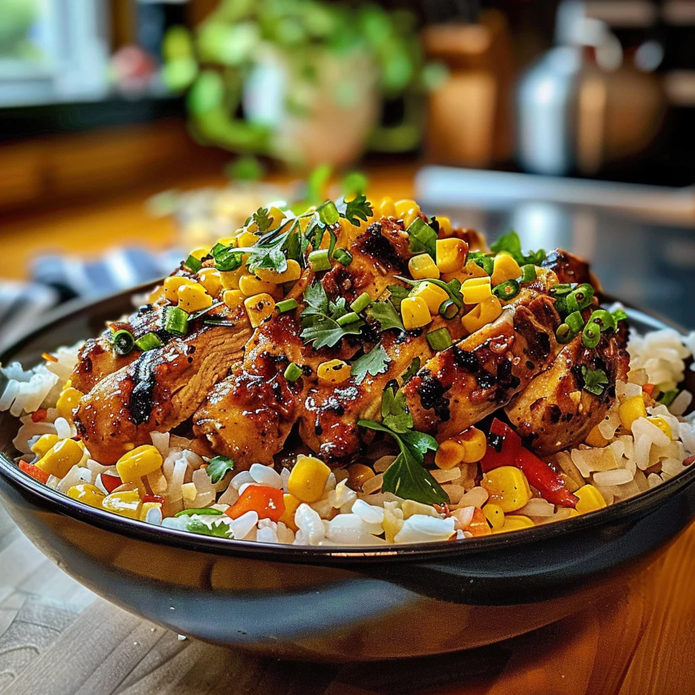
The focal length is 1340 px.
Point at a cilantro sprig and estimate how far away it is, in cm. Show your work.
Position in the image: (410, 453)
Endpoints: (385, 391), (424, 503)
Span in pixels = √((424 - 385)² + (503 - 391)²) = 119 px
Actual span ≈ 2.8 cm
Distance = focal length × actual span / span in pixels = 1340 × 2.8 / 119 = 31.5 cm
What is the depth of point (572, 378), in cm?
32.4
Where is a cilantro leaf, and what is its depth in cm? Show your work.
Position in the image: (396, 411)
Endpoints: (387, 388), (402, 431)
Span in pixels = √((402 - 387)² + (431 - 388)²) = 46 px
Actual span ≈ 1.1 cm
Distance = focal length × actual span / span in pixels = 1340 × 1.1 / 46 = 32.0 cm
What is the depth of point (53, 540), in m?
0.298
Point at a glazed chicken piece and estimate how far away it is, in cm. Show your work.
Position in the image: (156, 389)
Endpoints: (84, 440), (248, 326)
Span in pixels = √((248 - 84)² + (440 - 326)²) = 200 px
Actual span ≈ 5.0 cm
Distance = focal length × actual span / span in pixels = 1340 × 5.0 / 200 = 33.5 cm
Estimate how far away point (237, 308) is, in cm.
34.2
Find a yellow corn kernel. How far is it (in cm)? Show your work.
Position in the image: (308, 478)
Endpoints: (301, 499), (315, 457)
Span in pixels = √((315 - 301)² + (499 - 457)²) = 44 px
Actual span ≈ 1.1 cm
Distance = focal length × actual span / span in pixels = 1340 × 1.1 / 44 = 33.5 cm
